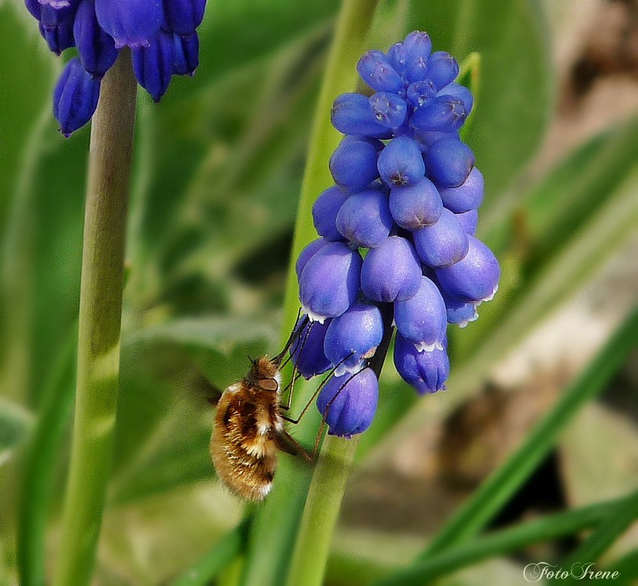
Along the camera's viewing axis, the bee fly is 5.4 inches out.
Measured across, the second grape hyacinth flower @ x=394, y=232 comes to 0.6 inches.
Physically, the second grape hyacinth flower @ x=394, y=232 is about 1.4 inches in length.
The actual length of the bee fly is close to 0.7 inches.
